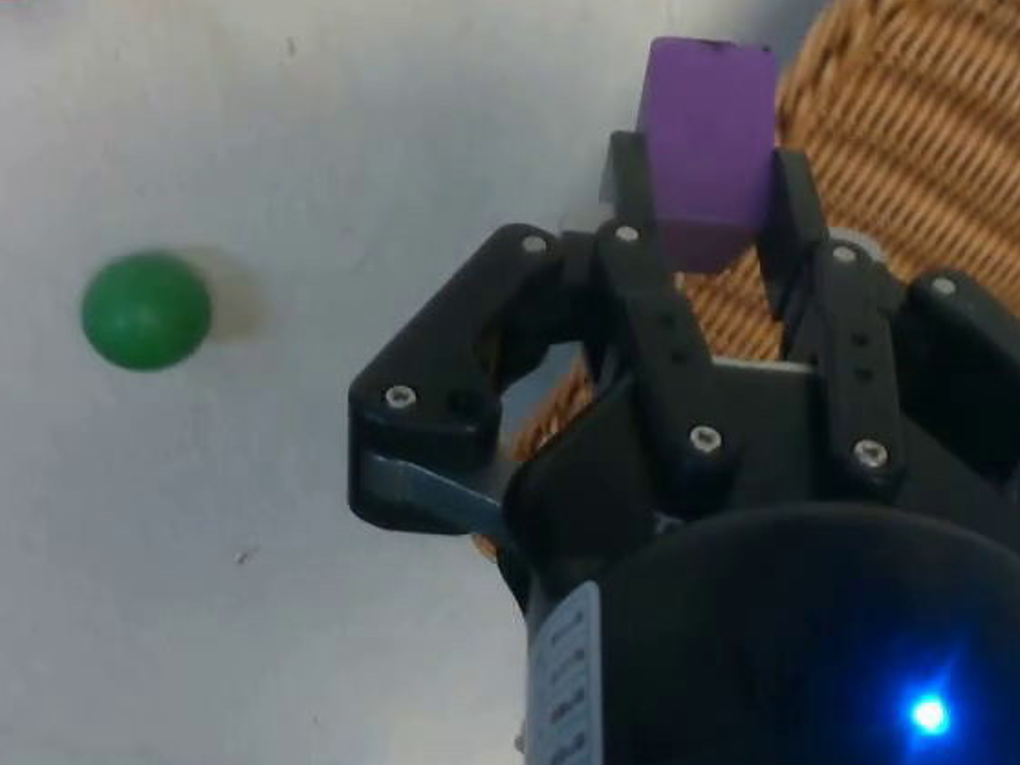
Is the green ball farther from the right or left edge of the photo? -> right
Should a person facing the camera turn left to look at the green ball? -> no
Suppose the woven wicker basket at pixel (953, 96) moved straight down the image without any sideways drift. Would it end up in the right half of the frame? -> yes
